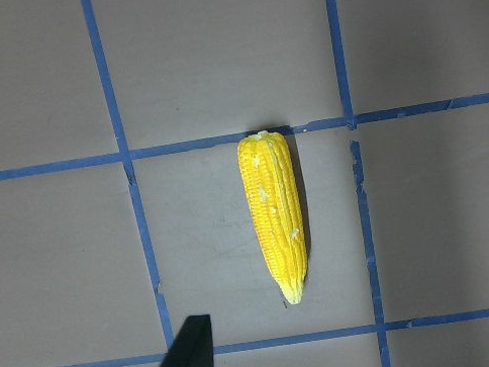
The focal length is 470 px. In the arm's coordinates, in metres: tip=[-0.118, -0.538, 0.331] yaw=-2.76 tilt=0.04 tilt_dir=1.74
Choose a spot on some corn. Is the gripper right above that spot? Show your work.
Corn: at (264, 154)
Spot straight below the gripper: (331, 162)
Gap right in the image ≈ -0.065 m
Gap up in the image ≈ 0.018 m
Image right, in the arm's axes = (cos(yaw), sin(yaw)) = (cos(-2.76), sin(-2.76)) = (-0.928, -0.372)
Image up, in the arm's axes = (-sin(yaw), cos(yaw)) = (0.372, -0.928)
Move = gap right × image right + gap up × image up = -0.065 × (-0.928, -0.372) + 0.018 × (0.372, -0.928) = (0.067, 0.007) m
Target = tip + move = (-0.118, -0.538) + (0.067, 0.007) = (-0.051, -0.531) m
Distance to move = √(0.067² + 0.007²) = 0.067 m
Lined up (within 0.02 m)? 0.067 ≥ 0.02, so no
